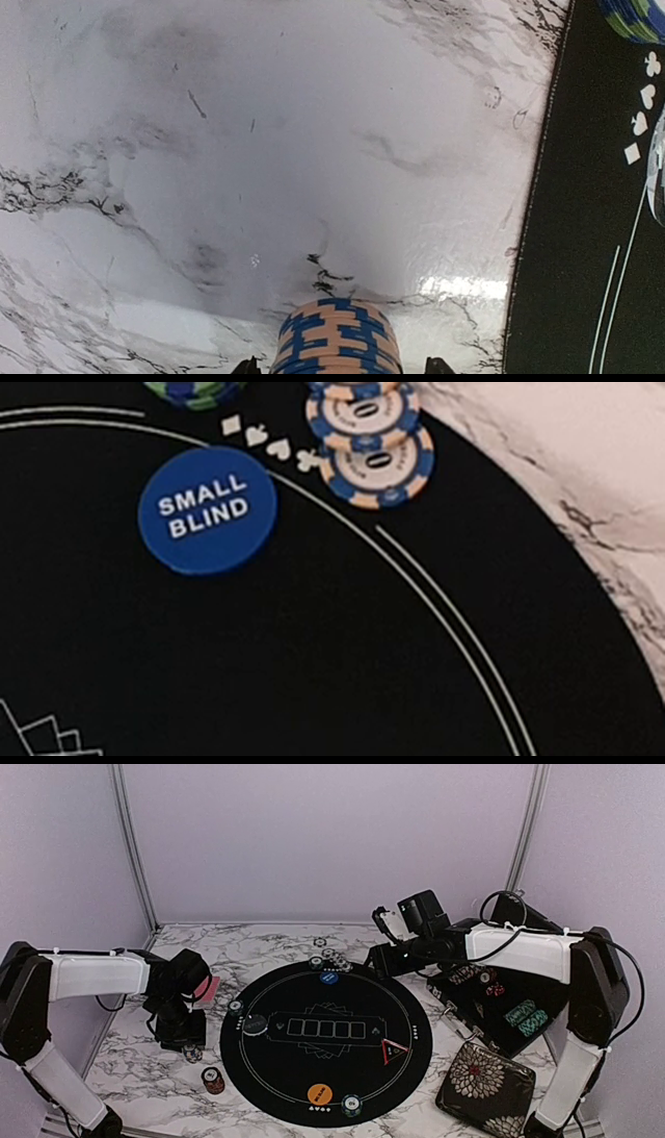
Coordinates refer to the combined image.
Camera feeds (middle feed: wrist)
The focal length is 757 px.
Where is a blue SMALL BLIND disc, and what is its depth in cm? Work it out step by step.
Location: (204, 514)
Edges: (159, 560), (256, 463)
Span in the image = sqrt((256 - 159)**2 + (560 - 463)**2) = 137 px
True span ~ 4.8 cm
Distance = focal length * true span / span in the image = 757 * 4.8 / 137 = 26.5 cm
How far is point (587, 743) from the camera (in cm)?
21.6
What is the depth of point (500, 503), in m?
0.246
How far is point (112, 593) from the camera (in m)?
0.259
